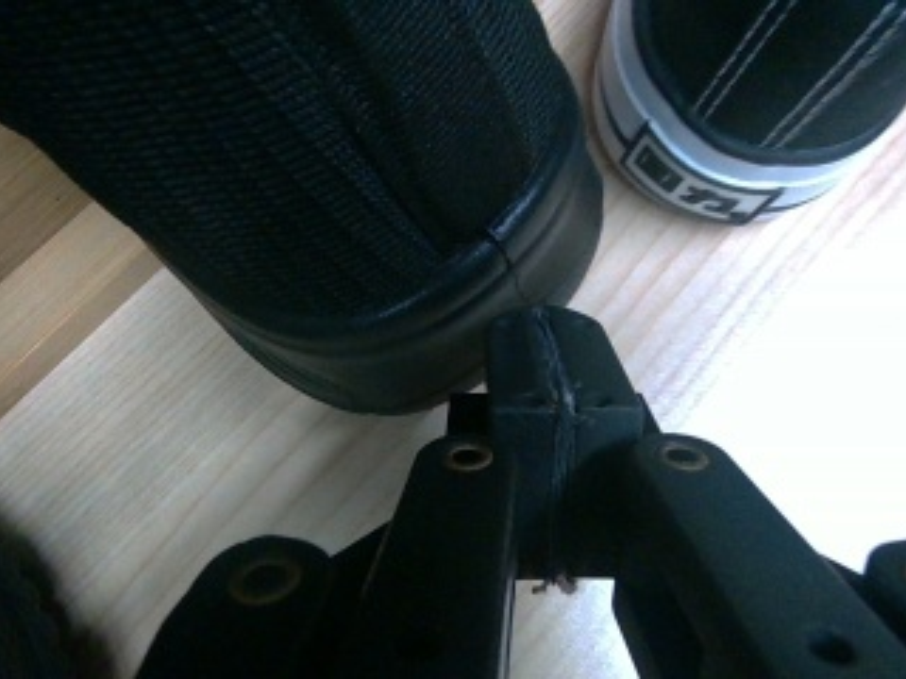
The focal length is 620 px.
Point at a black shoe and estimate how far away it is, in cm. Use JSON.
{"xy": [748, 89], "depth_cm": 11.0}
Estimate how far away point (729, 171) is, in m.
0.125
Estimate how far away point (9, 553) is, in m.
0.139
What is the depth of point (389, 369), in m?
0.120
